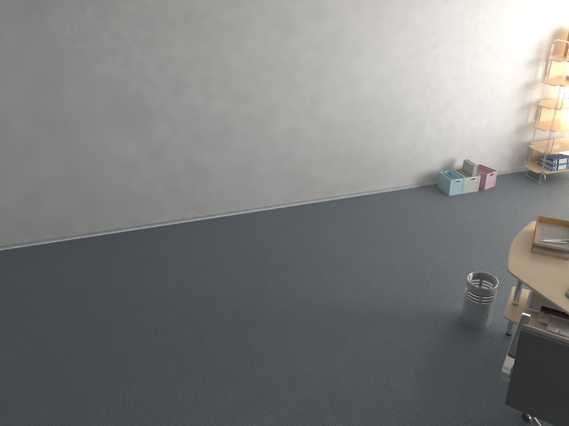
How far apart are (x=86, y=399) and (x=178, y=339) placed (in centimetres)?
73

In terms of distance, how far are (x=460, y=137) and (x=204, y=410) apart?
13.6 ft

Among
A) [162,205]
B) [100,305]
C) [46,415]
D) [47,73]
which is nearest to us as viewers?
[46,415]

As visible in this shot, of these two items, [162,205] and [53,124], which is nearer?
[53,124]

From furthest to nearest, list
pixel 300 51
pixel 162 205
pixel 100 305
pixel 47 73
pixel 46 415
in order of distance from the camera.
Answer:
pixel 162 205, pixel 300 51, pixel 47 73, pixel 100 305, pixel 46 415

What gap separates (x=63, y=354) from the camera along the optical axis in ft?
11.6

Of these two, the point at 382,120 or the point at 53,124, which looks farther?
the point at 382,120

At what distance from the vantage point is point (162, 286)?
422 centimetres

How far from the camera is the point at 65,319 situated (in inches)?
153

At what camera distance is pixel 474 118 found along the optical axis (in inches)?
219

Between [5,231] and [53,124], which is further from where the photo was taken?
[5,231]

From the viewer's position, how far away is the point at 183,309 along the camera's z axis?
12.9 feet

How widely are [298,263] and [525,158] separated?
3390 mm

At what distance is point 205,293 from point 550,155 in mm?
4428

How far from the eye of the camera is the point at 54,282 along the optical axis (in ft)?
14.2

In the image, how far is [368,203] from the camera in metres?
5.44

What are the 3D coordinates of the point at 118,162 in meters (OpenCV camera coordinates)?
(-1.61, -0.49, 4.79)

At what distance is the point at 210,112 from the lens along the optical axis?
4787 millimetres

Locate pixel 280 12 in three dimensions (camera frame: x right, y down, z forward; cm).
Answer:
(-4, -185, 453)

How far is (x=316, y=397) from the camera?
3.11 m

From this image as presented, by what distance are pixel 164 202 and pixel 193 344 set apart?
1.94 meters

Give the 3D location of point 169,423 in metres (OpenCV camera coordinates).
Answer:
(-0.70, 1.28, 2.98)

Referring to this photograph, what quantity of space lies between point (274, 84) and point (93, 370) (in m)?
3.01
